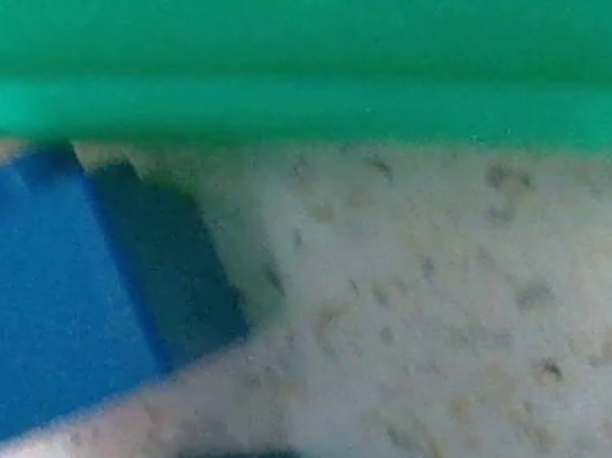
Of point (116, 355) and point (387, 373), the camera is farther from point (387, 373).
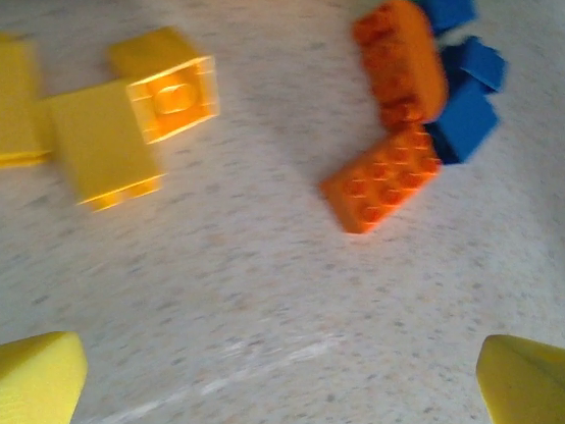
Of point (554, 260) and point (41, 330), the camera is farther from point (554, 260).
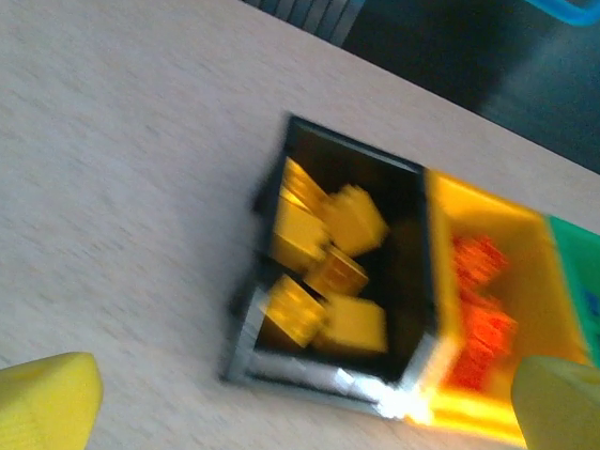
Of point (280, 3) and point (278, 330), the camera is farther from point (280, 3).
